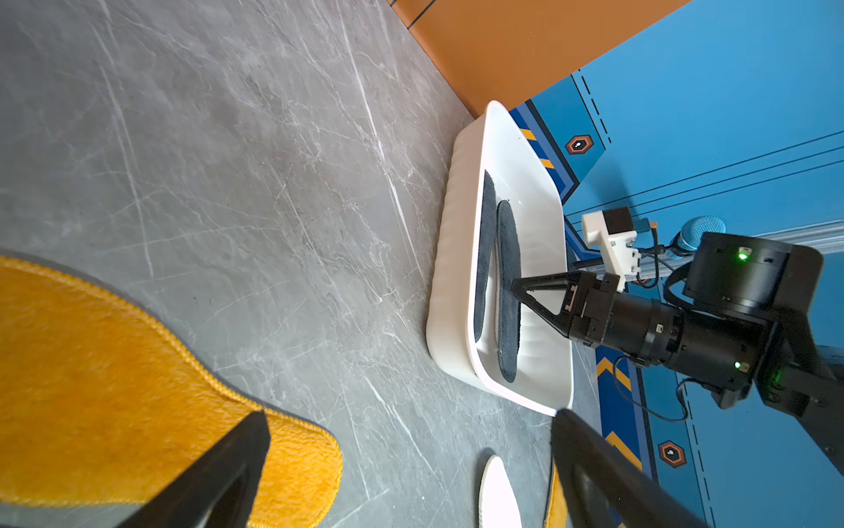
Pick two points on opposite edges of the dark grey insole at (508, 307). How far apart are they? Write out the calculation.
Physical size ≈ 25.8 cm
Opposite edges: (508, 203), (509, 382)
Apparent size = √((509 - 508)² + (382 - 203)²) = 179 px
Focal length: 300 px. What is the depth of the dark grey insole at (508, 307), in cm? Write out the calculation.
Distance = focal length · physical size / apparent size = 300 · 25.8 / 179 = 43.2 cm
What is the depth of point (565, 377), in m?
0.399
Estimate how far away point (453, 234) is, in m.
0.328
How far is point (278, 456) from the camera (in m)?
0.191
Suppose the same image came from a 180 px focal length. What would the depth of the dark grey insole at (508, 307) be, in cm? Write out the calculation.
Distance = focal length · physical size / apparent size = 180 · 25.8 / 179 = 25.9 cm
